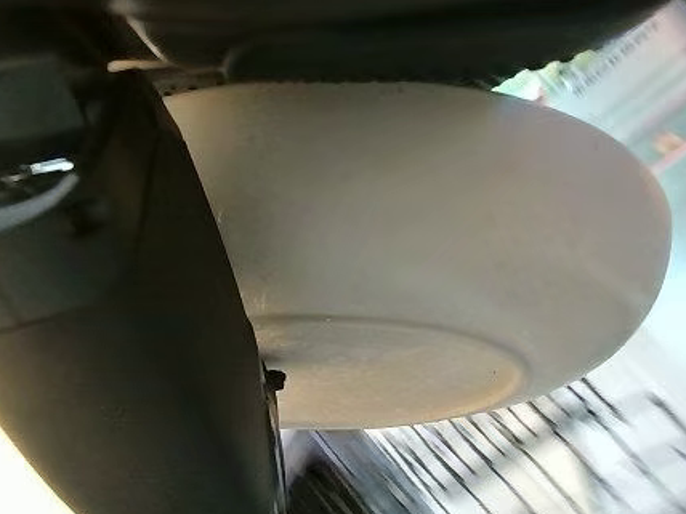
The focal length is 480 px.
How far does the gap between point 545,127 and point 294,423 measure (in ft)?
0.378

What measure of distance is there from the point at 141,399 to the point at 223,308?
0.052ft

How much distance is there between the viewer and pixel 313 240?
8.5cm

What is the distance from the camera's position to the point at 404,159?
3.24 inches

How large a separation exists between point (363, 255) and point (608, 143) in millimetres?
45

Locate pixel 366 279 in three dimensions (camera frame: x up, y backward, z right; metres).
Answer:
(-0.004, -0.088, 0.004)

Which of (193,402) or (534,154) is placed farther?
(534,154)

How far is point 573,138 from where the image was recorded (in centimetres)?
8.7

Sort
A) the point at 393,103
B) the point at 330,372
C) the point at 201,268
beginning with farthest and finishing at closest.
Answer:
the point at 330,372 → the point at 393,103 → the point at 201,268

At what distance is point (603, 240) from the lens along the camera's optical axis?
0.098 metres

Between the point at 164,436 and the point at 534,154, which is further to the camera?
the point at 534,154

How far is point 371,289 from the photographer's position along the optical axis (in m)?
0.089

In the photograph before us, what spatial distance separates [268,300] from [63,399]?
3.9 centimetres

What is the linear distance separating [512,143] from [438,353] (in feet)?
0.153

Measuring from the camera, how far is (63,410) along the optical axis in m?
0.056

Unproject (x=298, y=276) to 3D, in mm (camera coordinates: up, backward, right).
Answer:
(-3, -87, -8)

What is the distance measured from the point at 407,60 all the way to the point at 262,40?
0.065ft

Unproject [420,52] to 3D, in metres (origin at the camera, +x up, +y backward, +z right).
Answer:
(0.027, -0.068, 0.010)

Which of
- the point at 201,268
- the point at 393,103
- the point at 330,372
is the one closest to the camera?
the point at 201,268

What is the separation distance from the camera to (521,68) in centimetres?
7.5

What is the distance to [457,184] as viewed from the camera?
0.085m

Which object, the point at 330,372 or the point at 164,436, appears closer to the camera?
the point at 164,436

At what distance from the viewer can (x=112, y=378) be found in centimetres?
5.6
